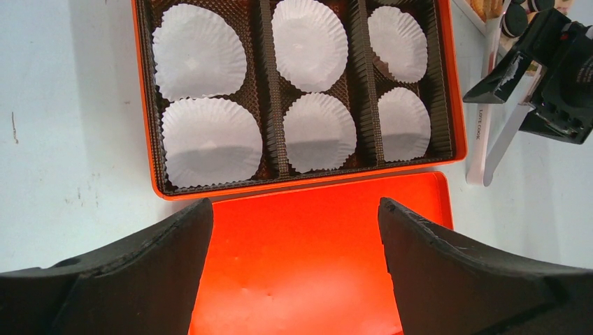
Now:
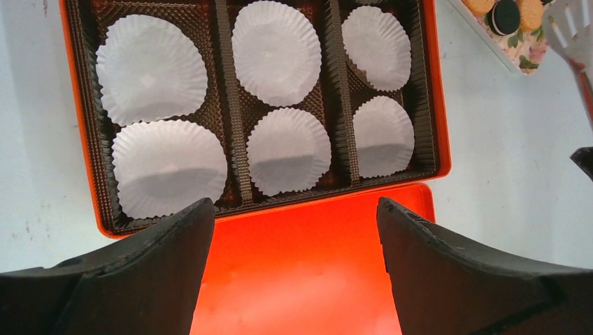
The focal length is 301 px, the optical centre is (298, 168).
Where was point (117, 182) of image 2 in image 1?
[165, 151]
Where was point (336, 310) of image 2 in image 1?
[359, 291]
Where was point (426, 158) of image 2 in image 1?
[442, 146]
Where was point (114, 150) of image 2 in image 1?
[163, 122]
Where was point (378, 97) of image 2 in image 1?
[398, 88]
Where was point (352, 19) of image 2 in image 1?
[374, 18]
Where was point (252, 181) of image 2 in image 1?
[287, 157]
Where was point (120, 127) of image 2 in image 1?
[169, 102]
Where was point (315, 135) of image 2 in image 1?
[340, 121]
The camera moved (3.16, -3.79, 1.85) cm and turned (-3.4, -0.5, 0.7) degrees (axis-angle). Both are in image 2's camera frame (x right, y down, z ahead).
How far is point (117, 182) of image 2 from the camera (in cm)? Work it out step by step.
Same point in image 1: (165, 151)
Lens distortion: small
Without the rotation = (165, 151) rotated by (3.4, 0.5, -0.7) degrees = (167, 135)
Disparity in x = 167 - 117 = 50 px
Pixels from centre = 167 - 298 = -131 px
Depth = (focal length · move right - pixels from centre · move ahead) / disparity = (301 · 3.16 - (-131) · 1.85) / 50 = (951.16 - (-242.35)) / 50 = 1193.51 / 50 = 23.9 cm
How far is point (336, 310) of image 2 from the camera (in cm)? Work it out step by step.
Same point in image 1: (359, 291)
Lens distortion: small
Without the rotation = (359, 291) rotated by (3.4, 0.5, -0.7) degrees = (362, 270)
Disparity in y = 270 - 310 = -40 px
Pixels from centre = 270 - 168 = 102 px
Depth = (focal length · move down - pixels from centre · move ahead) / disparity = (301 · (-3.79) - 102 · 1.85) / (-40) = (-1140.79 - 188.7) / (-40) = -1329.49 / (-40) = 33.2 cm
